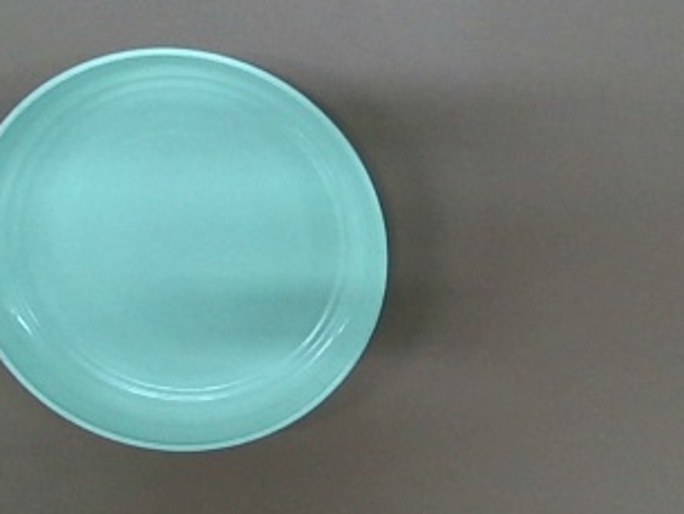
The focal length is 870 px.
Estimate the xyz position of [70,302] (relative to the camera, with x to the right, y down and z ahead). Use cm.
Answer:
(-13.6, 2.3, 43.0)

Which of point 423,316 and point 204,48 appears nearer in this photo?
point 204,48

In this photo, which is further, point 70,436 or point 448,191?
point 70,436

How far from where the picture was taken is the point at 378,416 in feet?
1.515

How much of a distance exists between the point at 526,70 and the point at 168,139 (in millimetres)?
172

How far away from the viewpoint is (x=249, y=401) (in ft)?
1.445

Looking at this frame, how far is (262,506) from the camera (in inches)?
18.73

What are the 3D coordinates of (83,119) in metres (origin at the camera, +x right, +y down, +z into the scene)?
(-0.121, -0.064, 0.401)

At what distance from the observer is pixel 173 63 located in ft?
1.262

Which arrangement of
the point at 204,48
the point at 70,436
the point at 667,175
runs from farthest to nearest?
1. the point at 70,436
2. the point at 667,175
3. the point at 204,48

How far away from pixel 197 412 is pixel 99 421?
4.9cm

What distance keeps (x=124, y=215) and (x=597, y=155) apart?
232mm

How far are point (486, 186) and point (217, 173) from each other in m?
0.130

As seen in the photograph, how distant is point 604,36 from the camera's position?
405mm

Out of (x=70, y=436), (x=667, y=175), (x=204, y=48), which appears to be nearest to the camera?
(x=204, y=48)

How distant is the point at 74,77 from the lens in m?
0.377

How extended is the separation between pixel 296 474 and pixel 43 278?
0.169 metres

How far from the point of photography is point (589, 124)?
0.418m

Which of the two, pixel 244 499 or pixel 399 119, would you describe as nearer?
pixel 399 119

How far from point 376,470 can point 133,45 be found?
25.4cm

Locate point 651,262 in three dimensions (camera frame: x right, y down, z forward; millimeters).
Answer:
(156, 3, 440)

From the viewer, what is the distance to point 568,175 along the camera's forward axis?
1.395ft

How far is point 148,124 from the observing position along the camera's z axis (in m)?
0.405
